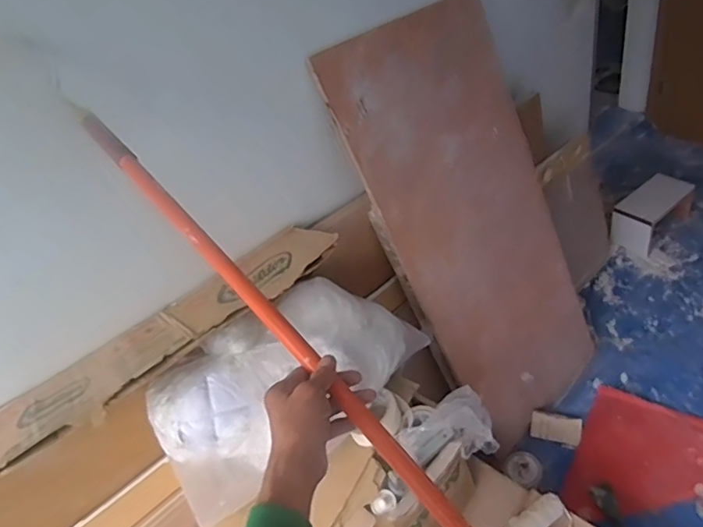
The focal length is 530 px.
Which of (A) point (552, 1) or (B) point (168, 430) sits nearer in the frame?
(B) point (168, 430)

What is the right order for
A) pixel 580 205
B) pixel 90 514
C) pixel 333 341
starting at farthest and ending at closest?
pixel 580 205, pixel 90 514, pixel 333 341

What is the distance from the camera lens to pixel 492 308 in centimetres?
155.5

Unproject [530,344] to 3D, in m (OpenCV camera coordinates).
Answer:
(0.578, 0.260, 1.645)

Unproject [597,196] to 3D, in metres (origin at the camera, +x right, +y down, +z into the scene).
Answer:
(1.008, -0.274, 2.025)

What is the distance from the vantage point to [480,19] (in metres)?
1.326

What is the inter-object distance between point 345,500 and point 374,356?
0.281m

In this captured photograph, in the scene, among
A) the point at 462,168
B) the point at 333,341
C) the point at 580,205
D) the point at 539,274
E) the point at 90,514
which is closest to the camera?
the point at 333,341

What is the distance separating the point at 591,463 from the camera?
4.994 feet

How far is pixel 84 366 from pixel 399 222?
27.91 inches

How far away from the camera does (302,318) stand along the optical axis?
3.569 feet

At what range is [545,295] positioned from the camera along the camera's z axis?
1.654 metres

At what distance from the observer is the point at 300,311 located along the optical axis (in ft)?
3.591

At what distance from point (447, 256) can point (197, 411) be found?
711 millimetres

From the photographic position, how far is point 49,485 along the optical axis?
112.2 cm

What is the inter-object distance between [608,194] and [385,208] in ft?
4.903

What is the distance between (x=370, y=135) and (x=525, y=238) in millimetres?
621

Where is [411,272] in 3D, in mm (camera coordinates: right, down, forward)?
(163, 21, 1372)

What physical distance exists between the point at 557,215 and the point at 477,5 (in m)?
0.861

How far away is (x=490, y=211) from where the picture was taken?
1.467m

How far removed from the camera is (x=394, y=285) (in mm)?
1450

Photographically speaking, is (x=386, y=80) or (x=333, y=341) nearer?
(x=333, y=341)
